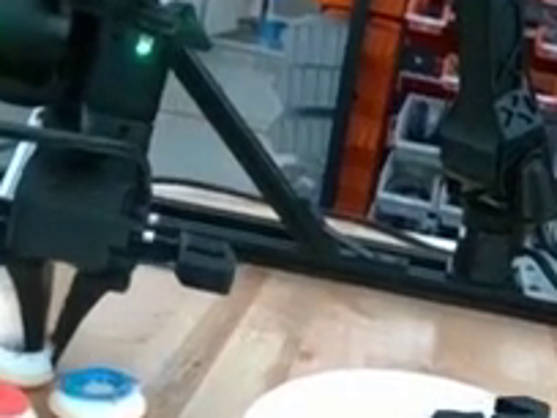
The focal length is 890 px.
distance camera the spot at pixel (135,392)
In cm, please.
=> About 47.6 cm.
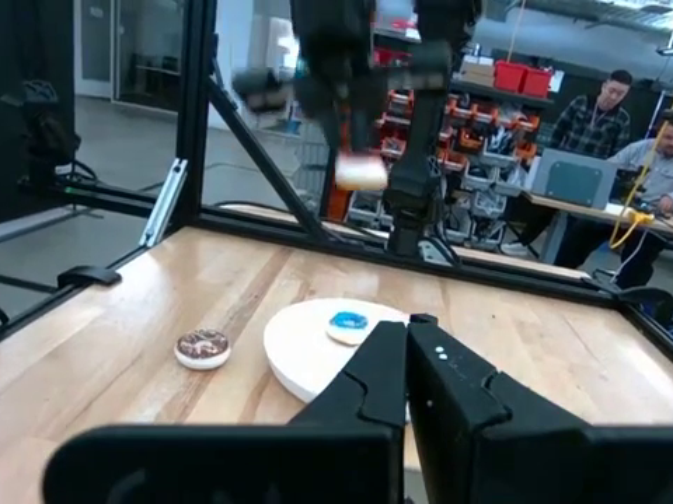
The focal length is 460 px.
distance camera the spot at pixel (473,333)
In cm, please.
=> About 54.9 cm.
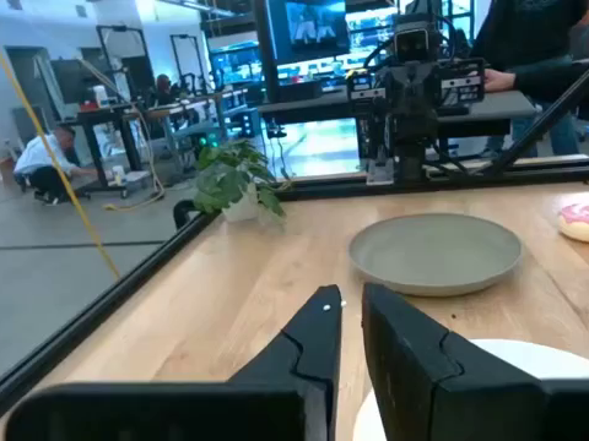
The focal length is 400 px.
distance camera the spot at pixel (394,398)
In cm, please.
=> About 7.6 cm.
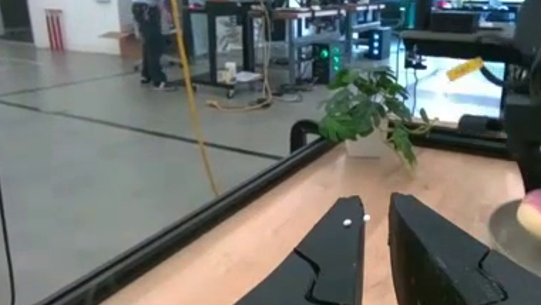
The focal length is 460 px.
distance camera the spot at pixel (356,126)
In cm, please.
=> About 65.3 cm.
